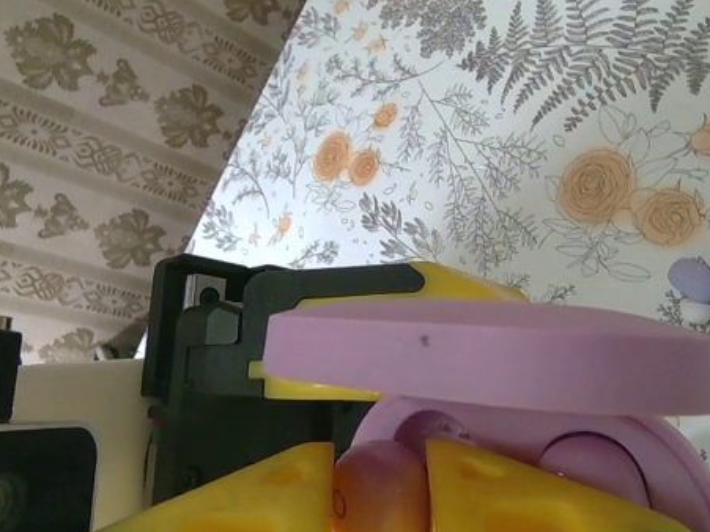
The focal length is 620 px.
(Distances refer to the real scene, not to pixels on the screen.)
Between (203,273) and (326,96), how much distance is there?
14.38 inches

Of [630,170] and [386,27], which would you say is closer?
[630,170]

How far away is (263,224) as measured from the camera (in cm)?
50.9

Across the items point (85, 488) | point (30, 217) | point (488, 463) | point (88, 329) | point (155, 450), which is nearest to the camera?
point (488, 463)

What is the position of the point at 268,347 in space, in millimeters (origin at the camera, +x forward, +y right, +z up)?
(83, -12, -11)

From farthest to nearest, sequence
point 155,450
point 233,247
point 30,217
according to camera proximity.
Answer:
point 30,217 → point 233,247 → point 155,450

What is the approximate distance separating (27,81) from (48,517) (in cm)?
53.6

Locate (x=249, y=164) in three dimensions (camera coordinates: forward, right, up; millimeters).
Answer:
(551, -94, 91)

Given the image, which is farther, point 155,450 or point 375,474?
point 155,450

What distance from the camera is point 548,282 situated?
310mm

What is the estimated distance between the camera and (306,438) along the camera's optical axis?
0.151 metres

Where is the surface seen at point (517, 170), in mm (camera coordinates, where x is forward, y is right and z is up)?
(340, 91, 54)

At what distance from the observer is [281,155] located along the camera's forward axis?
1.692 feet

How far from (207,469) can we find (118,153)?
53.2 cm

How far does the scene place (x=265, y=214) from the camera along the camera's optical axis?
1.676ft

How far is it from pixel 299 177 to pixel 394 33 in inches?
5.17

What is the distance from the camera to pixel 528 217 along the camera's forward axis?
0.328 metres

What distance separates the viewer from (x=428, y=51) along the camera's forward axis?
1.369ft

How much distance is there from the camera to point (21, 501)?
96mm

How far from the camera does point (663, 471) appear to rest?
8.2 cm

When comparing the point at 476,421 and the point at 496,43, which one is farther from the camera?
the point at 496,43

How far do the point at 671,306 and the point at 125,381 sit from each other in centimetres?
22.6

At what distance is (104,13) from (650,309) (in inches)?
20.16
